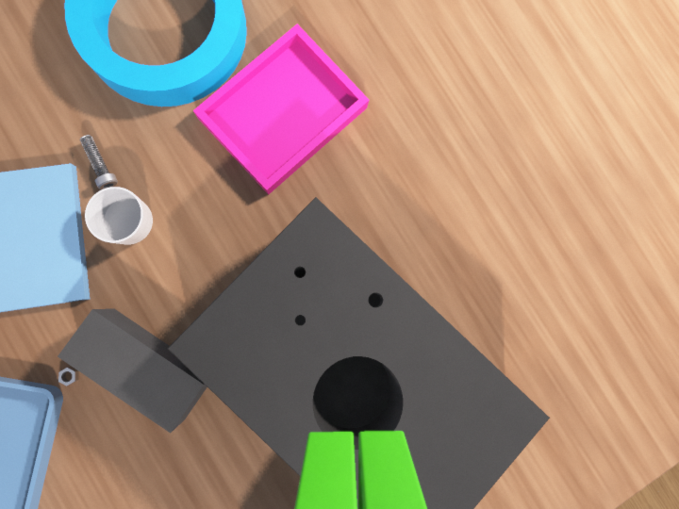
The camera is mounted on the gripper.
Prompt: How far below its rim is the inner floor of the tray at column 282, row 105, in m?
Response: 0.009 metres.

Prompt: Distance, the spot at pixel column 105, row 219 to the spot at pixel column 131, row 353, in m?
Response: 0.092 metres.

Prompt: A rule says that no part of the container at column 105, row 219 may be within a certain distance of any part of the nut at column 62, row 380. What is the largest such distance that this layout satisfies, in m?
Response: 0.081 metres.

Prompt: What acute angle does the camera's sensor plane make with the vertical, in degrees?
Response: 83°.

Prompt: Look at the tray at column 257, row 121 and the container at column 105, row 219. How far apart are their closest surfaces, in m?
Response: 0.062 metres.

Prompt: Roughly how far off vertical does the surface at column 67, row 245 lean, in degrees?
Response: 90°.

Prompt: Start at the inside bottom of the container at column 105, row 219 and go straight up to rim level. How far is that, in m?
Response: 0.021 metres.

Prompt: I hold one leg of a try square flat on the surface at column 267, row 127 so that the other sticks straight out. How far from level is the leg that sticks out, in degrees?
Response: 90°.

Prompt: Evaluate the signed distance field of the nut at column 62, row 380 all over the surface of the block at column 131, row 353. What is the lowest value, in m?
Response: 0.011 metres.

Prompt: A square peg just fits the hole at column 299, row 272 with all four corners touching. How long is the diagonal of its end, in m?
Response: 0.006 metres.

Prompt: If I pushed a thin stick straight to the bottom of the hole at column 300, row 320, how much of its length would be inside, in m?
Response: 0.004 metres.

